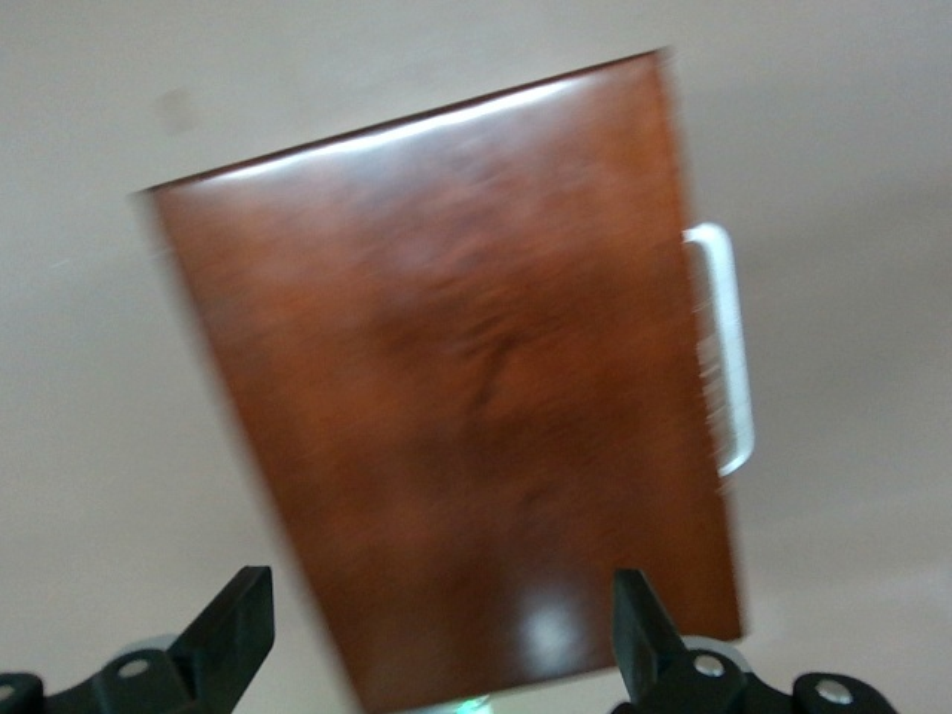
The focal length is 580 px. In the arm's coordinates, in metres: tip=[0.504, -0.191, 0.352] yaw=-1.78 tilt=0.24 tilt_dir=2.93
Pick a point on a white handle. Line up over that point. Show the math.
White handle: pixel (711, 241)
Spot straight below the gripper: (460, 391)
Gap right in the picture ~ 0.209 m
Gap up in the picture ~ 0.048 m
Picture right, in the arm's axes = (cos(yaw), sin(yaw)) = (cos(-1.78), sin(-1.78)) = (-0.208, -0.978)
Picture up, in the arm's axes = (-sin(yaw), cos(yaw)) = (0.978, -0.208)
Move = gap right * picture right + gap up * picture up = 0.209 * (-0.208, -0.978) + 0.048 * (0.978, -0.208) = (0.003, -0.214) m
New position = tip + move = (0.504, -0.191) + (0.003, -0.214) = (0.507, -0.405) m
Length of the move = sqrt(0.003**2 + (-0.214)**2) = 0.214 m
Lined up before the move (within 0.02 m)? 0.214 >= 0.02, so no
